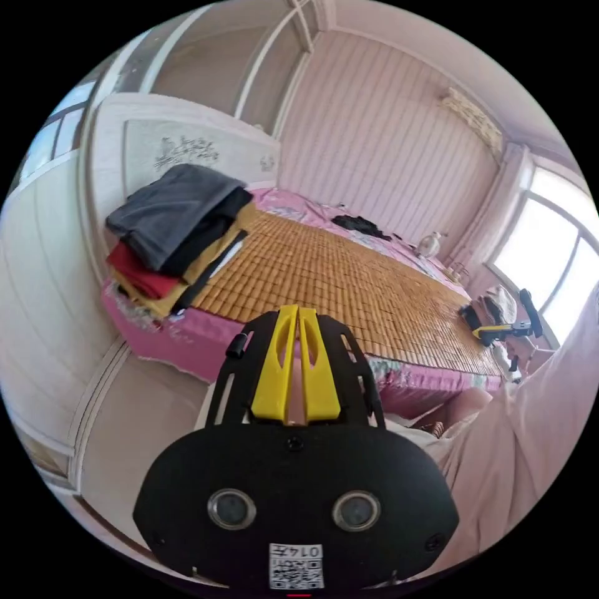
deeper of pixel 390,270 and pixel 284,149 - pixel 284,149
pixel 417,177 distance from lens - 63.9 inches
3D distance between pixel 445,264 and the bamboo mat located at 324,274 - 104.2 inches
